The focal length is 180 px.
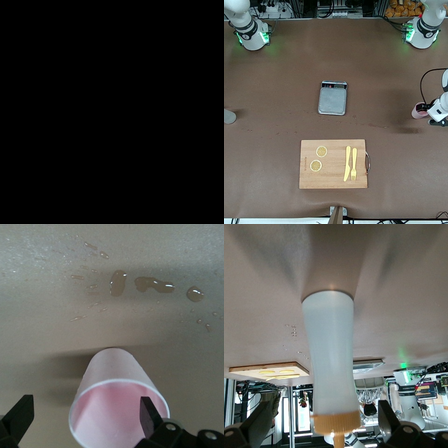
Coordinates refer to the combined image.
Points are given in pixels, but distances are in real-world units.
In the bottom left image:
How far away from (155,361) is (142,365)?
0.055ft

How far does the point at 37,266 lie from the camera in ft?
0.575

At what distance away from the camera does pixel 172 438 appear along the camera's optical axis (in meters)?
0.096

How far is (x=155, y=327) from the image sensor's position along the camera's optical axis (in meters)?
0.208

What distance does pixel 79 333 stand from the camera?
0.202 m

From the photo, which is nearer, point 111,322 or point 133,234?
point 133,234

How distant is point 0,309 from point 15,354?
54 millimetres

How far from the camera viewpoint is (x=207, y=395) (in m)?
0.246

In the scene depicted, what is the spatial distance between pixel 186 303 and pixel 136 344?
0.228 ft

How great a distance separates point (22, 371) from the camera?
8.31 inches

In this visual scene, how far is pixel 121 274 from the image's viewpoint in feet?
0.609

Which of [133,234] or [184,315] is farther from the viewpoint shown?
[184,315]

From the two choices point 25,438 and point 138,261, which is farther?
point 25,438

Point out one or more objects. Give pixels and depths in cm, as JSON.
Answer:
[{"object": "pink cup", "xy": [111, 410], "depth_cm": 19.0}]

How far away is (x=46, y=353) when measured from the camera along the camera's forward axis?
0.677ft

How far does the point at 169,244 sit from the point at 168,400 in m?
0.187

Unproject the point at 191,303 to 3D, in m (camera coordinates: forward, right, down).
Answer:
(0.202, 0.085, -0.036)

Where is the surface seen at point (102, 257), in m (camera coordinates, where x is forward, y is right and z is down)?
(0.179, -0.009, -0.078)
